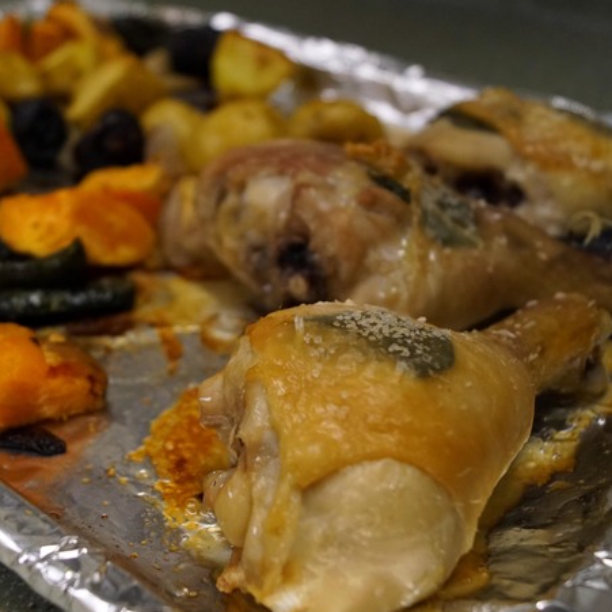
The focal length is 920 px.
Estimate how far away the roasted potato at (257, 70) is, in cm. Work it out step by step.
Opposite edges: (209, 65), (294, 65)
Physical span: about 4.0 cm
Span in pixels = 294 - 209 = 85 px
Distance = focal length * physical span / span in pixels = 920 * 4.0 / 85 = 43.3 cm
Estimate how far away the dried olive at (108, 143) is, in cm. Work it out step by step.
Opposite edges: (72, 154), (144, 134)
Physical span: about 3.0 cm
Span in pixels = sqrt((144 - 72)^2 + (154 - 134)^2) = 75 px
Distance = focal length * physical span / span in pixels = 920 * 3.0 / 75 = 36.8 cm
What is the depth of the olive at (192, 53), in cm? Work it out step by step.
Opposite edges: (205, 24), (192, 77)
Physical span: about 2.7 cm
Span in pixels = sqrt((205 - 192)^2 + (77 - 24)^2) = 55 px
Distance = focal length * physical span / span in pixels = 920 * 2.7 / 55 = 45.2 cm
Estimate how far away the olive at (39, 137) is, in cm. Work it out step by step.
Opposite edges: (40, 97), (40, 169)
Physical span: about 2.9 cm
Span in pixels = 169 - 97 = 72 px
Distance = focal length * physical span / span in pixels = 920 * 2.9 / 72 = 37.1 cm
